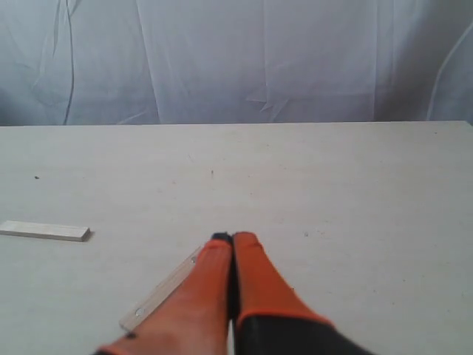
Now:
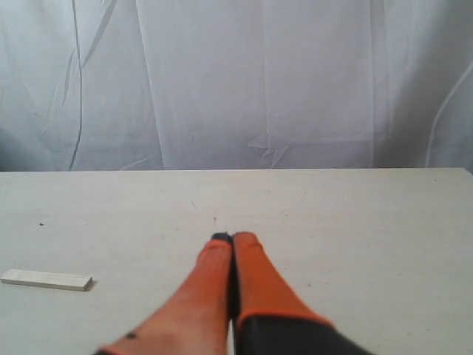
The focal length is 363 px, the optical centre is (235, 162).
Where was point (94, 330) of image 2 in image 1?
[93, 277]
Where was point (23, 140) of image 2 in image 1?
[14, 94]
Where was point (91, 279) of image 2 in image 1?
[88, 230]
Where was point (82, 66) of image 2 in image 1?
[71, 14]
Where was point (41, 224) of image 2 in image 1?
[36, 177]
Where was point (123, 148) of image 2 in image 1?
[117, 102]
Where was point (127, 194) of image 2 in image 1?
[123, 148]
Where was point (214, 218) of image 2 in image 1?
[212, 171]
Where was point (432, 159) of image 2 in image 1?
[434, 112]
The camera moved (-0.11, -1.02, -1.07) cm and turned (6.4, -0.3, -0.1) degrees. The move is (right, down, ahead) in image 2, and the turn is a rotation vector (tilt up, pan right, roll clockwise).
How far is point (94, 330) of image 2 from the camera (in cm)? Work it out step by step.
Same point in image 1: (93, 277)
Lens distortion: small
Corrected for the turn = (93, 277) rotated by (-6.4, 0.3, 0.1) degrees = (89, 323)
Parallax in y = 323 - 330 = -7 px, too small to triangulate
Estimated depth ≈ 37.7 cm
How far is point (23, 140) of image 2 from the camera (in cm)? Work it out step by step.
Same point in image 1: (14, 94)
Lens distortion: small
Corrected for the turn = (14, 94) rotated by (-6.4, 0.3, 0.1) degrees = (20, 135)
Parallax in y = 135 - 140 = -5 px, too small to triangulate
Estimated depth ≈ 93.9 cm
